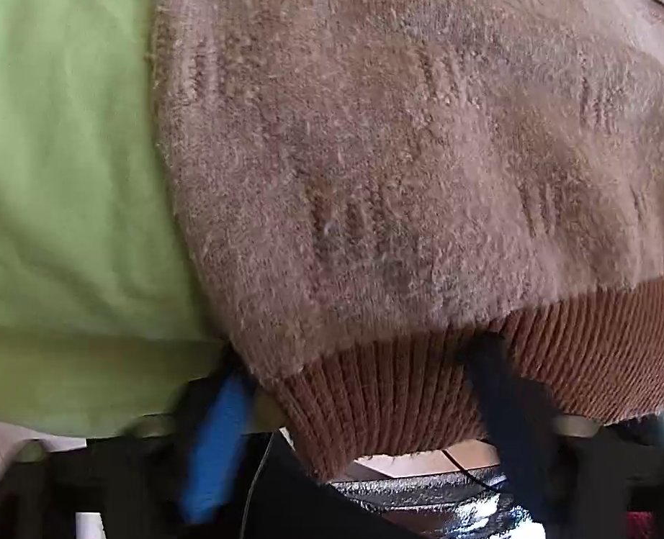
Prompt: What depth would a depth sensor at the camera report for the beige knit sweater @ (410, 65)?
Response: about 0.100 meters

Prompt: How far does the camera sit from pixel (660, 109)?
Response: about 0.132 meters

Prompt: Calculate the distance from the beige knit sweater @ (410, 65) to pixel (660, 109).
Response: about 0.116 meters

